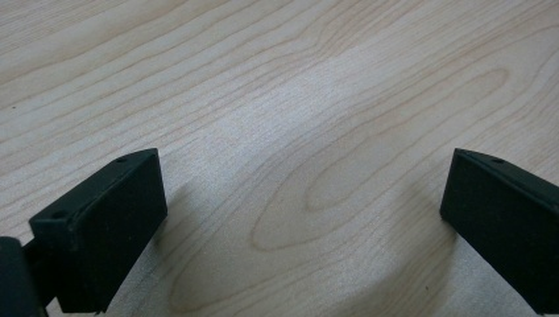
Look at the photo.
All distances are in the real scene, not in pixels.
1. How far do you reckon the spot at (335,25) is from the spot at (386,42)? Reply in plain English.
It comes to 2.4 cm.
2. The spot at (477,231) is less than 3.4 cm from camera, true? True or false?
False.
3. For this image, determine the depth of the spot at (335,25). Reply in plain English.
Estimated at 13.1 cm.
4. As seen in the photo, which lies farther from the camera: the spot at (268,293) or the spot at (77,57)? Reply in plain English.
The spot at (77,57), I'd say.
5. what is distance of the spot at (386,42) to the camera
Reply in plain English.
I'd estimate 12.6 cm.
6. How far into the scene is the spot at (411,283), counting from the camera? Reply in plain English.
Maybe 8.8 cm.
